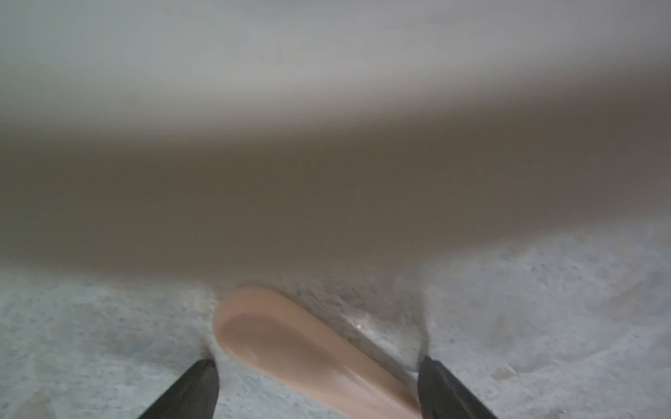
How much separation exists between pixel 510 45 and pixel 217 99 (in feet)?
0.219

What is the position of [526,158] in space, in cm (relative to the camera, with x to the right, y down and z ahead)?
(4.9, -1.2, 7.3)

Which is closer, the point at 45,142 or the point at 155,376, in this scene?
the point at 45,142

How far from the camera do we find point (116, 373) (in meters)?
0.086

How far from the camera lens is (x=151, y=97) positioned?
6.0 cm

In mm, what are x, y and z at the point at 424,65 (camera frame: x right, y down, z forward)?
(20, -31, 63)

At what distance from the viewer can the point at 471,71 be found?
0.065 metres

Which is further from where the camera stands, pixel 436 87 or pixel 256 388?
pixel 256 388

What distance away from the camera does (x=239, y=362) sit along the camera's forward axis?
0.292 feet

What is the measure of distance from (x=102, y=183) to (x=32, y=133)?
0.017 m

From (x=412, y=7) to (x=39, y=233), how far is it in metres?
0.106

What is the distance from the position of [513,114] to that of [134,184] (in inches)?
3.74

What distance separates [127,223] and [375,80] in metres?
0.071

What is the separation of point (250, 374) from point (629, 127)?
12.8 centimetres

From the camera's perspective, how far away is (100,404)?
0.090m

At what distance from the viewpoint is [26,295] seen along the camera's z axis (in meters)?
0.074

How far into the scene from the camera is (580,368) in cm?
10.3

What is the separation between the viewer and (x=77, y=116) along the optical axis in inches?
2.35

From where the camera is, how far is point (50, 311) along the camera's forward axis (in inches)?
3.00

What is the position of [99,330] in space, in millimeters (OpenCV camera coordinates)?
(-74, 35, 80)

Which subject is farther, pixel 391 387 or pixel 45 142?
pixel 391 387
